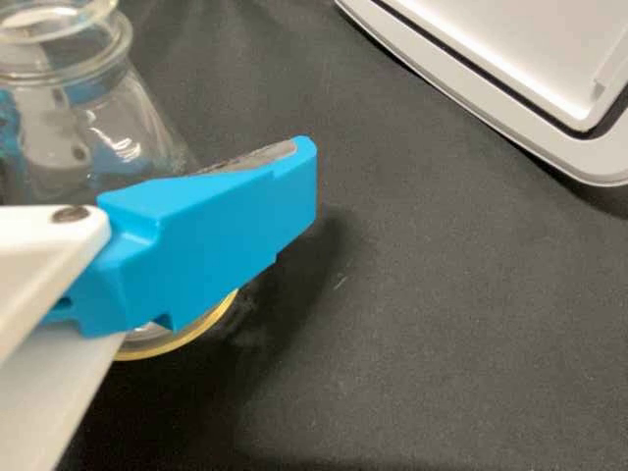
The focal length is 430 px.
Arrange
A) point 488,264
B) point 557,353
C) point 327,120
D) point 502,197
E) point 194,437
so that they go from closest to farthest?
point 194,437 → point 557,353 → point 488,264 → point 502,197 → point 327,120

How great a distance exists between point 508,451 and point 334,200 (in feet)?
0.419

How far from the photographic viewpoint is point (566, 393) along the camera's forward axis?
165 mm

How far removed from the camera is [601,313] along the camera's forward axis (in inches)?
7.35

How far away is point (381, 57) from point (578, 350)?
217mm

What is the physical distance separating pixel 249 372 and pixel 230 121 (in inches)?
5.82

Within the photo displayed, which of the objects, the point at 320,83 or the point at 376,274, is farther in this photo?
the point at 320,83

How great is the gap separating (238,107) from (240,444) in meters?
0.185

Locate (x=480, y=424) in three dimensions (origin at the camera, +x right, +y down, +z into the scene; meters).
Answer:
(0.062, 0.068, 0.157)

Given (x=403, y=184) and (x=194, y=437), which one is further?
(x=403, y=184)

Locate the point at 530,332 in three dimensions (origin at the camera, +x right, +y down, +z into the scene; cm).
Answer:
(9.2, 4.0, 18.0)

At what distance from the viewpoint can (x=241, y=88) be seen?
0.874 feet

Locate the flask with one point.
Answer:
(78, 128)

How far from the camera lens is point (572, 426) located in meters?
0.158

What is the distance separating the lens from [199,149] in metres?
0.233

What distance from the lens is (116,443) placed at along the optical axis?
14.6cm

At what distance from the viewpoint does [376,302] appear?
0.602 feet

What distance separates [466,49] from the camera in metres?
0.242
